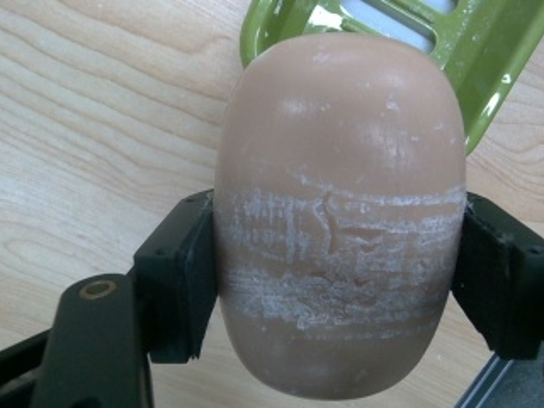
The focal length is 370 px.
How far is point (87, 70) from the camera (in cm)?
14.9
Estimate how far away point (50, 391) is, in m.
0.047
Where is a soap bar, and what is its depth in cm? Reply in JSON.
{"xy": [339, 192], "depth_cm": 7.0}
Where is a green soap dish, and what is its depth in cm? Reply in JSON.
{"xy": [480, 36], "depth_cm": 14.9}
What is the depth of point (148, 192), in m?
0.164
